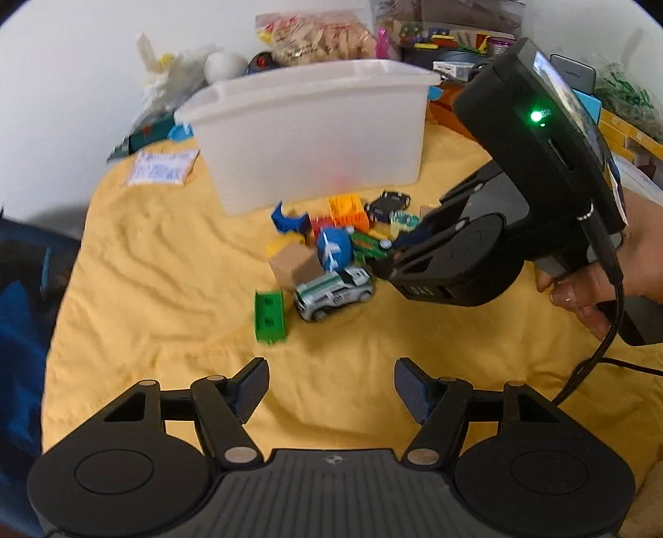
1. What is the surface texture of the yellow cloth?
The yellow cloth is wrinkled and creased.
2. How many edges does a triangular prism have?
A triangular prism has nine edges.
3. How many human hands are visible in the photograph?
One human hand is visible.
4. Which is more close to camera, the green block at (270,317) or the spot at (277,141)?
the green block at (270,317)
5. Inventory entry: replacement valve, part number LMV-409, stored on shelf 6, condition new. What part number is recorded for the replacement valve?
The recorded part number is LMV-409.
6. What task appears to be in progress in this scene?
Picking up small toys
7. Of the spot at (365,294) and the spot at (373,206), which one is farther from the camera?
the spot at (373,206)
